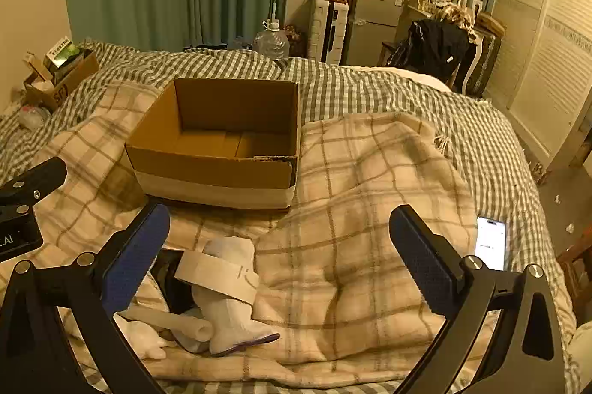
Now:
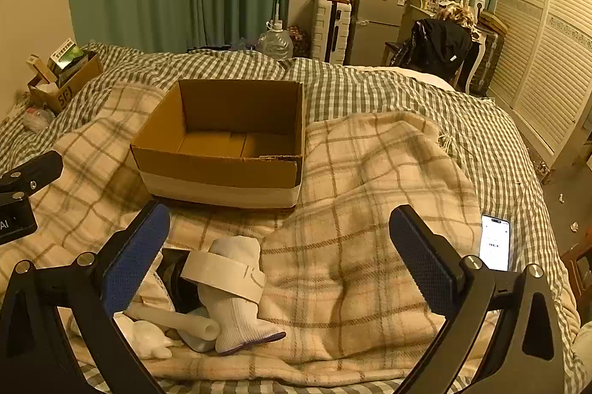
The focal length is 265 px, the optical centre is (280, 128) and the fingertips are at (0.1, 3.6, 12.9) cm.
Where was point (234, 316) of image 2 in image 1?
[227, 317]
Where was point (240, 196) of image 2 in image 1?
[234, 197]
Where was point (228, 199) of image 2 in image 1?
[222, 199]
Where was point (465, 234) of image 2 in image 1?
[460, 236]
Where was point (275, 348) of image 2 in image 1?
[269, 349]
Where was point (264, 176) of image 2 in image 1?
[258, 177]
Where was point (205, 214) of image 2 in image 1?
[200, 214]
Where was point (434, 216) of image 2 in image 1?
[430, 218]
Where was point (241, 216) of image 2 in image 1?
[235, 217]
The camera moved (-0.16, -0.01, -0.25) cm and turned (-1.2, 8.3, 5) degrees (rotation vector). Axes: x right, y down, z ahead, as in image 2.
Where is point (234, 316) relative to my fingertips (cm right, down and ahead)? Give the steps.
In image 1: (227, 317)
Lens distortion: too large to triangulate
Estimated depth ≈ 18.5 cm
Right of the camera ≈ -4.0 cm
Down from the camera ≈ 16.4 cm
From the fingertips = (right, down, depth) - fingertips = (-4.0, 16.4, 18.5) - (0.1, 3.6, 12.9) = (-4.1, 12.8, 5.6) cm
Is that point where the fingertips would close? no
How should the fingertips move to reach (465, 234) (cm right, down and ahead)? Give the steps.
In image 1: (460, 236)
Lens distortion: too large to triangulate
Estimated depth ≈ 23.1 cm
Right of the camera ≈ 21.3 cm
Down from the camera ≈ 12.3 cm
From the fingertips = (right, down, depth) - fingertips = (21.3, 12.3, 23.1) - (0.1, 3.6, 12.9) = (21.2, 8.7, 10.2) cm
Is that point where the fingertips would close? no
